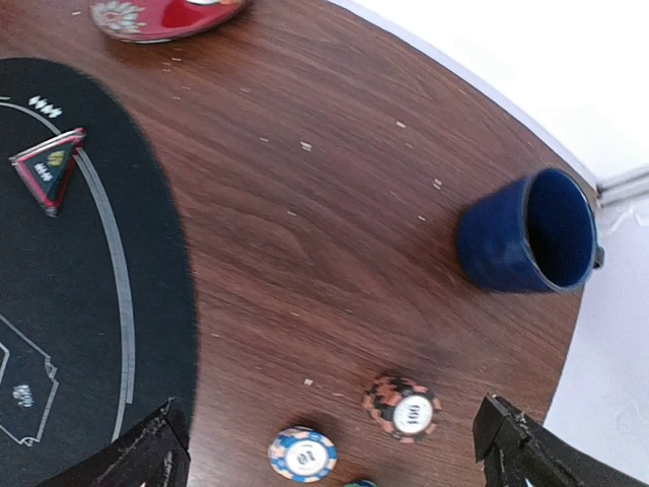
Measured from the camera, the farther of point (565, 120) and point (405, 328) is point (565, 120).
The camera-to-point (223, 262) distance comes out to 226 millimetres.
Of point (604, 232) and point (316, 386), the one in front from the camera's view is point (316, 386).
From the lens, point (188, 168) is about 230 millimetres away.
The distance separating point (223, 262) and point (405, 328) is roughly 140 millimetres.
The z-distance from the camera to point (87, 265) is 199 millimetres.
